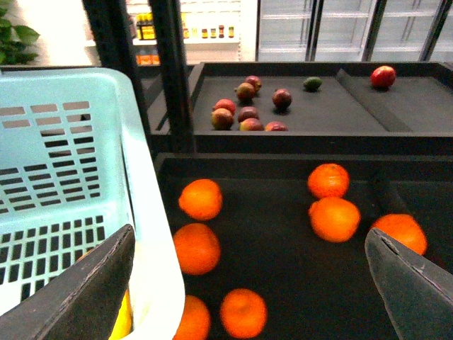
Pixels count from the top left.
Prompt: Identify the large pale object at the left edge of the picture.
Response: a slotted plastic basket

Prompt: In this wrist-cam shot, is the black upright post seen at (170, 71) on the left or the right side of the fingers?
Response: left

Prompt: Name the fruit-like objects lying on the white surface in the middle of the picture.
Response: The surface is black; they look like oranges.

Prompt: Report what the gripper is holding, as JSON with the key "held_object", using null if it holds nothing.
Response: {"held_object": null}

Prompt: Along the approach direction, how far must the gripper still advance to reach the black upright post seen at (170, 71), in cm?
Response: around 34.2cm

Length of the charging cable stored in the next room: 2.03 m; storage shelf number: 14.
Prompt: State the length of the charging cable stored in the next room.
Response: 2.03 m

